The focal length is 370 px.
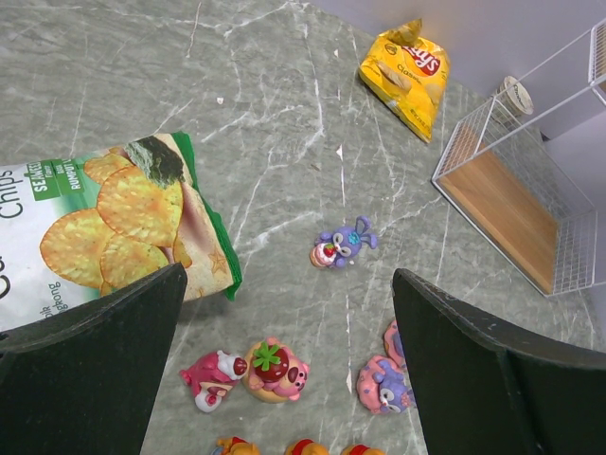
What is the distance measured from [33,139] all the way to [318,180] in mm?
308

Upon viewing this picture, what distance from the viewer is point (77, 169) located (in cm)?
26.6

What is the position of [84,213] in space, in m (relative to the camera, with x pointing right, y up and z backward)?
(-0.149, 0.011, -0.252)

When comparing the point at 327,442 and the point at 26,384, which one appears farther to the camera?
the point at 327,442

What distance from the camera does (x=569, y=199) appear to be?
831 millimetres

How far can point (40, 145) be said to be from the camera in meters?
0.337

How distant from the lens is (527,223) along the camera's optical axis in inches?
27.11

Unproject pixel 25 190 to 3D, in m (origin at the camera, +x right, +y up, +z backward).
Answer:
(-0.185, 0.027, -0.244)

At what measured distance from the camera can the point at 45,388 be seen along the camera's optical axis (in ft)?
0.229

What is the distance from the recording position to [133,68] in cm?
41.2

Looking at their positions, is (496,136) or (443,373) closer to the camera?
(443,373)

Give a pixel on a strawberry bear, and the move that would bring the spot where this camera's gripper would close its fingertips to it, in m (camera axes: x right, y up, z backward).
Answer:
[273,371], offset (-0.019, -0.104, -0.170)

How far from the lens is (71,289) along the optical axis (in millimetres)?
236

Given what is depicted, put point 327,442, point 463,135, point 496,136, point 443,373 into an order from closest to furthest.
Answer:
point 443,373, point 327,442, point 463,135, point 496,136

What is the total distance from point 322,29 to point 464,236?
41.1 centimetres

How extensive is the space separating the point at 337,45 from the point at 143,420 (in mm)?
627

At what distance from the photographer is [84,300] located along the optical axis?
24.1 centimetres

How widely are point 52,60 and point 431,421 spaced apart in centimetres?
45.3

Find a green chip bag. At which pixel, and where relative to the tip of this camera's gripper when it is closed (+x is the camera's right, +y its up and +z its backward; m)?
(96,228), offset (-0.135, 0.018, -0.102)
